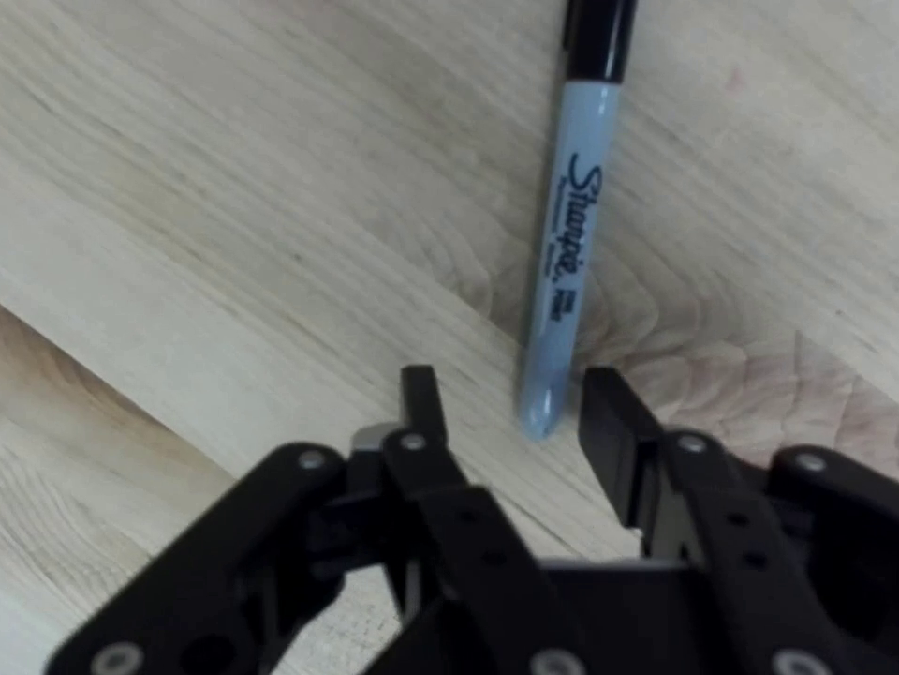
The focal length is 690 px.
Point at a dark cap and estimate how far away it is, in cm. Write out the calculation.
Location: (596, 36)
Edges: (563, 36), (630, 42)
Size in the image = √((630 - 563)² + (42 - 36)²) = 67 px
True size ≈ 1.4 cm
Distance = focal length × true size / size in the image = 690 × 1.4 / 67 = 14.4 cm
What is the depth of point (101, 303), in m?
0.20
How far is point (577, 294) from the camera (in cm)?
16.4
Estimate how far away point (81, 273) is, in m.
0.20
